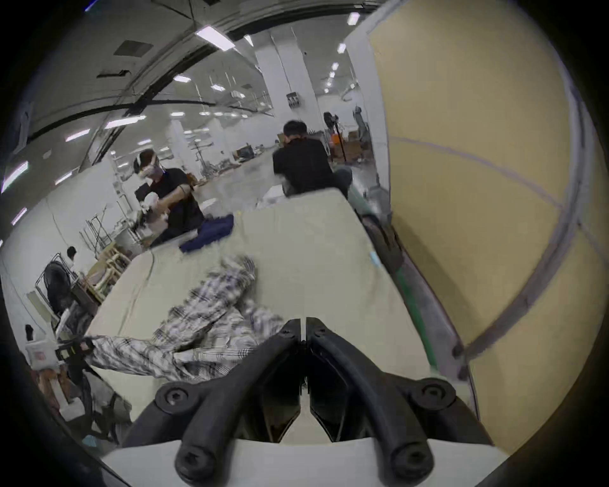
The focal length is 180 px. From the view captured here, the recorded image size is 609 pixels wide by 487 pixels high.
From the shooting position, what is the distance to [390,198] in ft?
3.542

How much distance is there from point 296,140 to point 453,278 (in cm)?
139.4

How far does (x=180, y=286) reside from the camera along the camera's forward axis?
26.54 inches

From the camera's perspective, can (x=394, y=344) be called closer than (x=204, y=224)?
Yes

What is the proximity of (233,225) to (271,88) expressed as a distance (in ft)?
13.236

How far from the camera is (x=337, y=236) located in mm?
661

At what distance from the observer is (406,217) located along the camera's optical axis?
92.9 centimetres

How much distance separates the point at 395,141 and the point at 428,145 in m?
0.291

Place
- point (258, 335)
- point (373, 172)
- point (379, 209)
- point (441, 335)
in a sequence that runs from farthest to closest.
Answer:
1. point (373, 172)
2. point (379, 209)
3. point (441, 335)
4. point (258, 335)

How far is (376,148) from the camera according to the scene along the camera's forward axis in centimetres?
162.8

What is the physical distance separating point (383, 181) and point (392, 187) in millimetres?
890

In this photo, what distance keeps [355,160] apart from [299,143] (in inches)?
100.97

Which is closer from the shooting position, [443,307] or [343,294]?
[343,294]

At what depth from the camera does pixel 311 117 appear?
136.24 inches

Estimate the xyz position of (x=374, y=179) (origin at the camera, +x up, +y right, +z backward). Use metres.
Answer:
(0.929, 1.010, -2.389)

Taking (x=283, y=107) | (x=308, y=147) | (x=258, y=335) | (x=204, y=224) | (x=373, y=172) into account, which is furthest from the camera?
(x=283, y=107)

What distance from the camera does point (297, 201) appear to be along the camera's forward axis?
102.2 cm

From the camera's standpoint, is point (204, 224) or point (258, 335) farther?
point (204, 224)

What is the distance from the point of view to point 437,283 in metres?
0.703

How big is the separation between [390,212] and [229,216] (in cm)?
105.2

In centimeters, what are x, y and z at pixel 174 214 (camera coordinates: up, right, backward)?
(25.5, -112.6, -128.9)

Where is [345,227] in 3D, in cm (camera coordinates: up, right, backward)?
(6.6, 16.1, -70.0)

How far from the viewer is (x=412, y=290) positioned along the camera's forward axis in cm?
86.9
